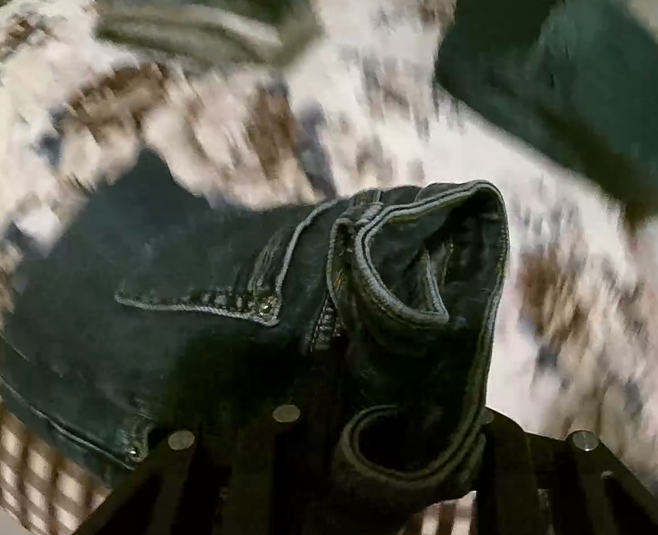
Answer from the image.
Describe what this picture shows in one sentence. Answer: A black gripper is at a folded pair of dark jeans lying on a patterned fabric surface, with other folded cloth items blurred in the background.
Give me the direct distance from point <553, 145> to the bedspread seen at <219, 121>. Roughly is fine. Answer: The bedspread seen at <219, 121> lies at a distance from point <553, 145> of about 20 inches.
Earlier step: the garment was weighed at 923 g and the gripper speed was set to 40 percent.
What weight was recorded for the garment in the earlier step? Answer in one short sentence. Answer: The garment's recorded weight was 923 g.
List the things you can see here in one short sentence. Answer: I can see dark jeans, a dark green cloth item, a grey-green cloth item, patterned fabric, brown and white checked fabric and a black gripper.
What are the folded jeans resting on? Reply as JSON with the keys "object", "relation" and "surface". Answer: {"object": "folded jeans", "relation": "on", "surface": "patterned fabric"}
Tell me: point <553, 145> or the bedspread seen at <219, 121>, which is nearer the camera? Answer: When point <553, 145> and the bedspread seen at <219, 121> are compared by distance to the camera, the closer is the bedspread seen at <219, 121>.
